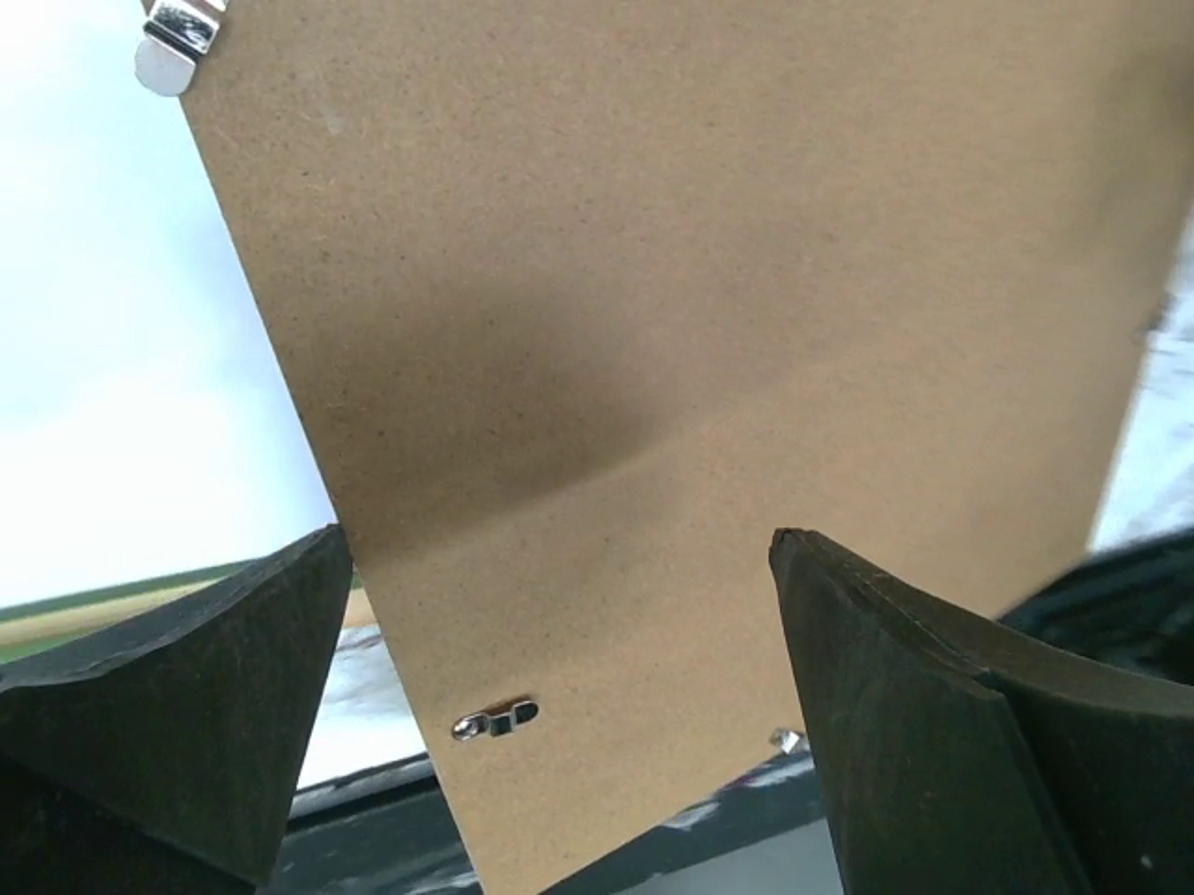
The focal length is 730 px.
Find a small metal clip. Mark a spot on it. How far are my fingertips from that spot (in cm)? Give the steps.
Where the fingertips would meet: pixel (570, 548), depth ≈ 14.9 cm
Small metal clip: pixel (504, 718), depth ≈ 19.4 cm
Ahead = object depth - fingertip depth = 19.4 - 14.9 = 4.5 cm
Right of the fingertips ≈ -1.9 cm
Down from the fingertips ≈ 5.1 cm
Total distance = √(ahead² + right² + down²) = √(4.5² + (-1.9)² + 5.1²) = 7.1 cm
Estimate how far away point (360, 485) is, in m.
0.146
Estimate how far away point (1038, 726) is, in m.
0.062
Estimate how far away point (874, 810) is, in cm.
9.8
